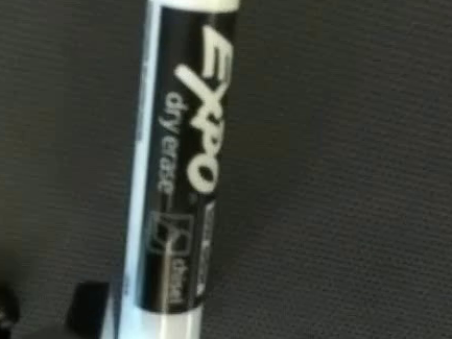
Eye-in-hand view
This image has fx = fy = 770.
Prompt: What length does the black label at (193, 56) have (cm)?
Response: 6.3 centimeters

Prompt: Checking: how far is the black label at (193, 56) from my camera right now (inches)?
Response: 5.7 inches

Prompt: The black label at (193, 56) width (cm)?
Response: 1.5 centimeters

